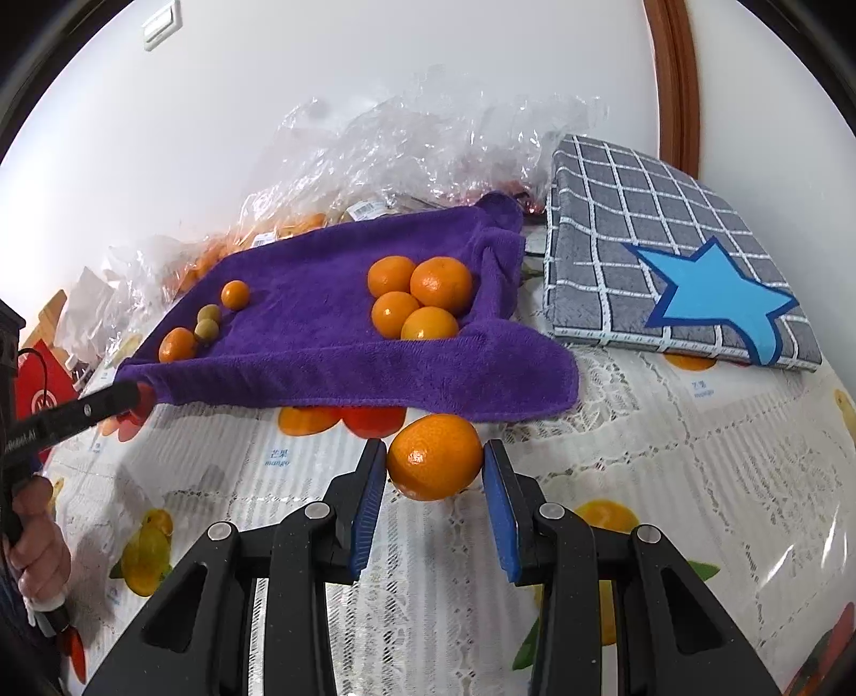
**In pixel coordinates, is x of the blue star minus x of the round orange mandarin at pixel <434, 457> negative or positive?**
Positive

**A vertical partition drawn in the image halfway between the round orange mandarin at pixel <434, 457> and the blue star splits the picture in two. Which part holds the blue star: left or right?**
Right

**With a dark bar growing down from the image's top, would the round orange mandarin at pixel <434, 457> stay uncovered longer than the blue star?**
Yes

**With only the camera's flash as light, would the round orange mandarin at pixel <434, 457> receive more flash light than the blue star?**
Yes

